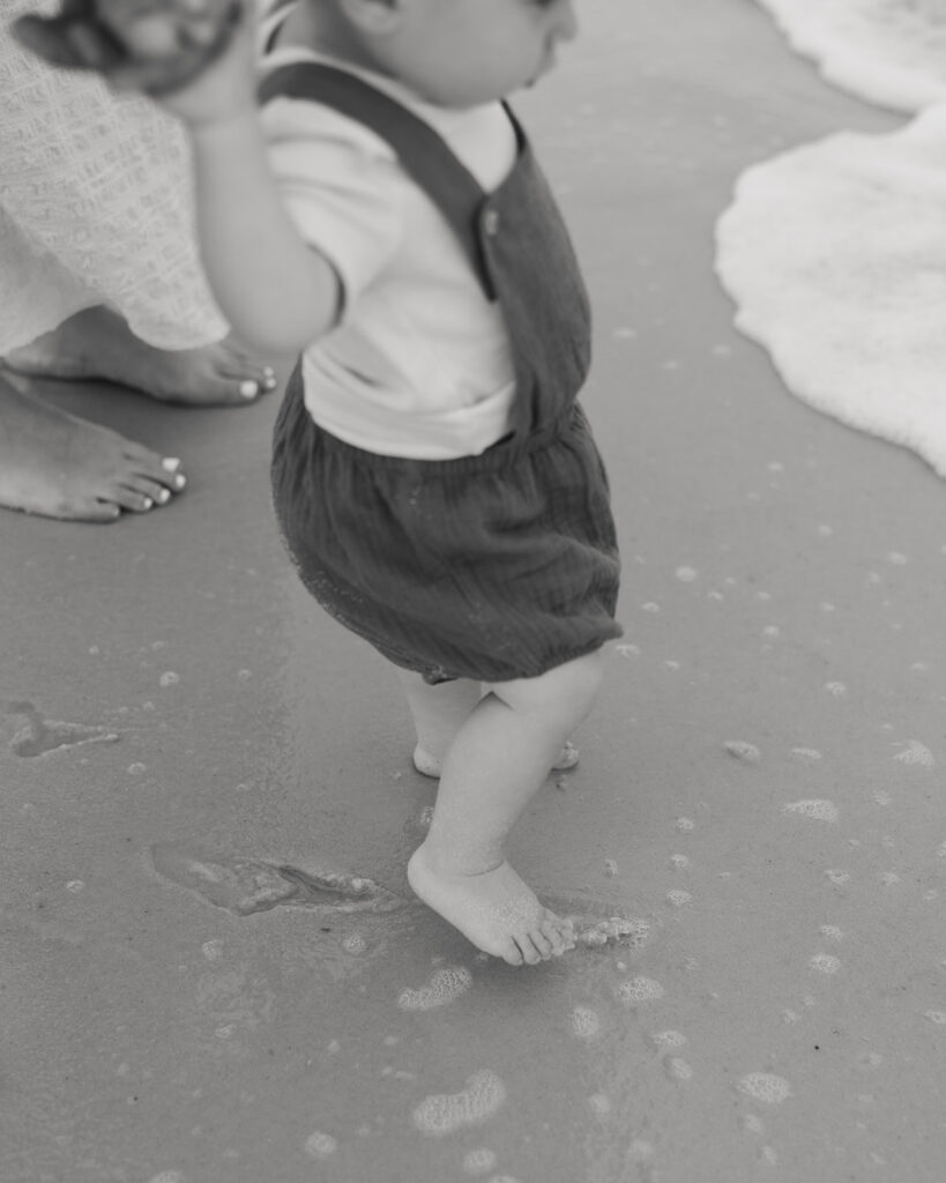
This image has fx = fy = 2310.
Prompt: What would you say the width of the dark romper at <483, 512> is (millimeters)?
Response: 209mm.

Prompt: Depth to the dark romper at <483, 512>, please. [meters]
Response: 1.506m.

